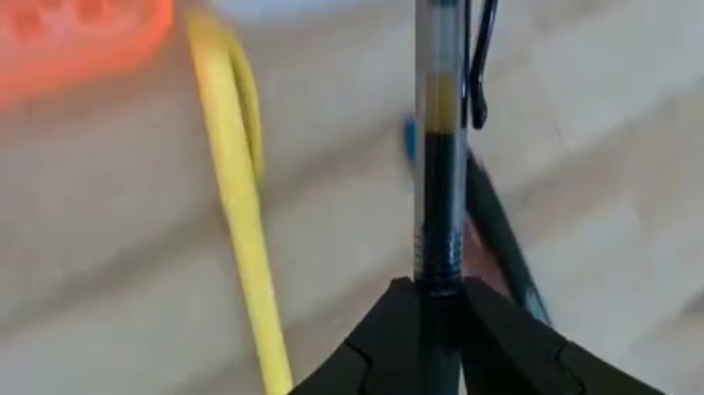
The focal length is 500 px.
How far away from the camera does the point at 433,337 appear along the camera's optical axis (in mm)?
92

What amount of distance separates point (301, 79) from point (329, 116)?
14mm

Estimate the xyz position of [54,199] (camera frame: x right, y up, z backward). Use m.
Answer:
(-0.080, -0.001, -0.140)

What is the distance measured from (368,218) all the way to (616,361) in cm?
12.2

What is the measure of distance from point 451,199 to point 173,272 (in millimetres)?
94

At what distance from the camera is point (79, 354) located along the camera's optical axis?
14.5cm

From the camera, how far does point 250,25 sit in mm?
148

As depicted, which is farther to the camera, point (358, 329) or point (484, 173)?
point (484, 173)

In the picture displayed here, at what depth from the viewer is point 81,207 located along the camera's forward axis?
0.465ft

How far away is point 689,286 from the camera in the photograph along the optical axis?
200 millimetres

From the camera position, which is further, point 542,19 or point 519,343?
point 542,19

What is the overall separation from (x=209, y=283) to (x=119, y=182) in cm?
3.8

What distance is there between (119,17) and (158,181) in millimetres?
45

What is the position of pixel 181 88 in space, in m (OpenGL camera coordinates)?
(-0.048, 0.031, -0.145)

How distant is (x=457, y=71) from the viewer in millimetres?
85

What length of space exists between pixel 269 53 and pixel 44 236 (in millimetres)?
80

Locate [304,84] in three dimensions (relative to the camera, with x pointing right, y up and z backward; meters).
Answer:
(-0.014, 0.034, -0.154)

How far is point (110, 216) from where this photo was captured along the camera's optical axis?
5.66 inches

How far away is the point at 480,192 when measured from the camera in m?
0.17

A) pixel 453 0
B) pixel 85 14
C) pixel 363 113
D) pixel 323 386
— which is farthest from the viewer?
pixel 363 113

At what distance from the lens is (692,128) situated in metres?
0.19

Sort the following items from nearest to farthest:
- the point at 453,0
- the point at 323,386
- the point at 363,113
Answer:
the point at 323,386 → the point at 453,0 → the point at 363,113

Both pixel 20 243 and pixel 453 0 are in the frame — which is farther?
pixel 20 243
